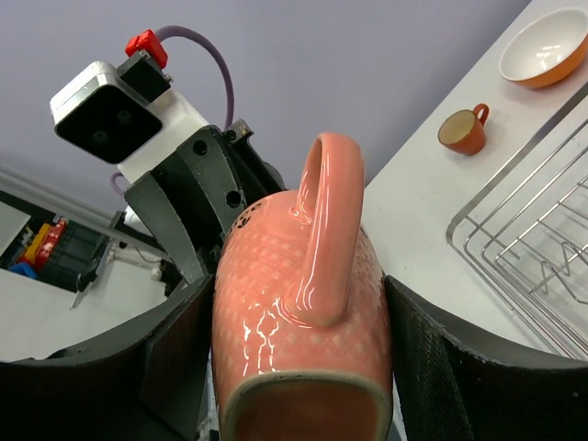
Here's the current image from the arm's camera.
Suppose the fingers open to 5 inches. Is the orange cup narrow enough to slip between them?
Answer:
yes
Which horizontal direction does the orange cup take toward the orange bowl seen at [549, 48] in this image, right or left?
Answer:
right
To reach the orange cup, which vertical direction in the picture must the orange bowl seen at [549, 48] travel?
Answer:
down
